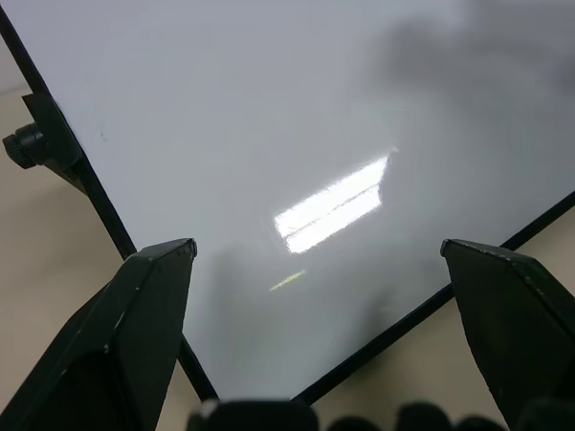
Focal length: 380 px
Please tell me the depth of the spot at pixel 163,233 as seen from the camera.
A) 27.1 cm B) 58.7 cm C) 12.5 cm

C

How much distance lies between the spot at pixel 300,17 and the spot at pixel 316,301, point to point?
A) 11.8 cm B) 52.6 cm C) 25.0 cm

A

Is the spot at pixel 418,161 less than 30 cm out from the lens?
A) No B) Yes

B

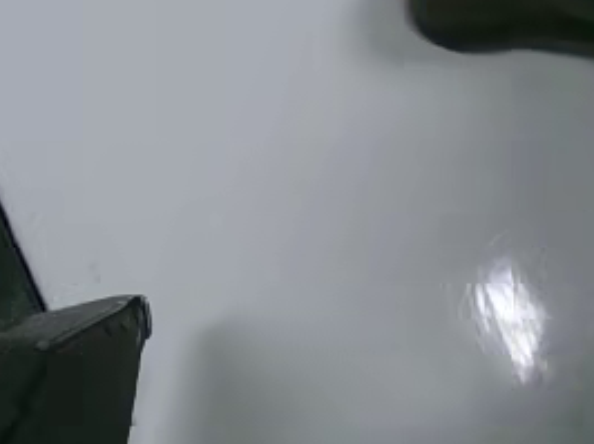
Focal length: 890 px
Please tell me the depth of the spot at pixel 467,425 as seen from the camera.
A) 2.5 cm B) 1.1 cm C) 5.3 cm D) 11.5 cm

D

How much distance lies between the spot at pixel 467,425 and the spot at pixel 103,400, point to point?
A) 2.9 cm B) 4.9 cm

B

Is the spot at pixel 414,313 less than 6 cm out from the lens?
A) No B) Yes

A

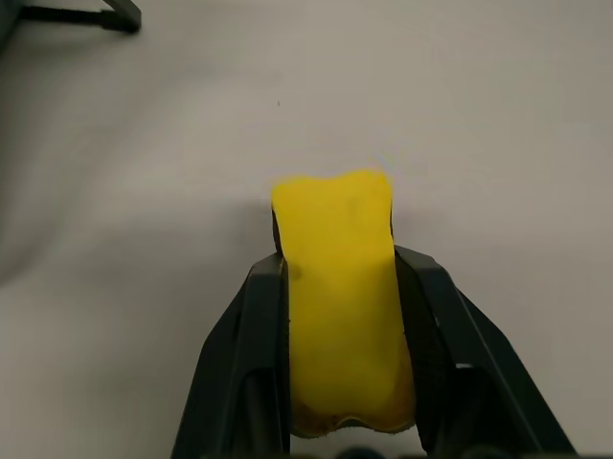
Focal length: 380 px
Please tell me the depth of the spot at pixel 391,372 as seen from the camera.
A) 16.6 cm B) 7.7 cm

B

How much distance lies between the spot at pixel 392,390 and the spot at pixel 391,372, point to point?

0.3 cm

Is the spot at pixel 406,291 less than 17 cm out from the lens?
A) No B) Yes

B

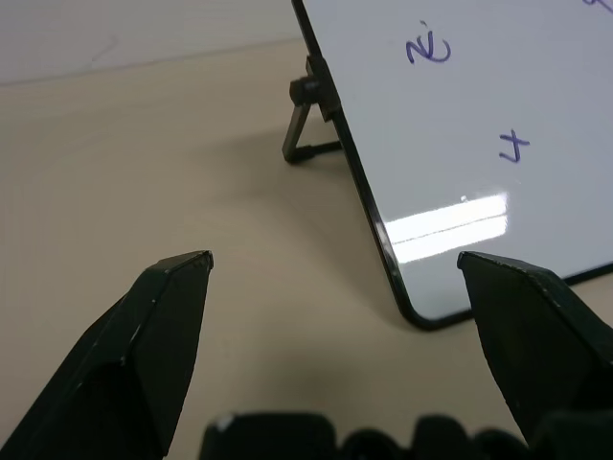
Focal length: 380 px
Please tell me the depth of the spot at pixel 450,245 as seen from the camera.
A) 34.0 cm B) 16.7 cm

B

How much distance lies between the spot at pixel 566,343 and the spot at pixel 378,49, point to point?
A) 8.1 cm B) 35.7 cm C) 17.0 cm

C

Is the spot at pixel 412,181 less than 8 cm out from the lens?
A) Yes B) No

B

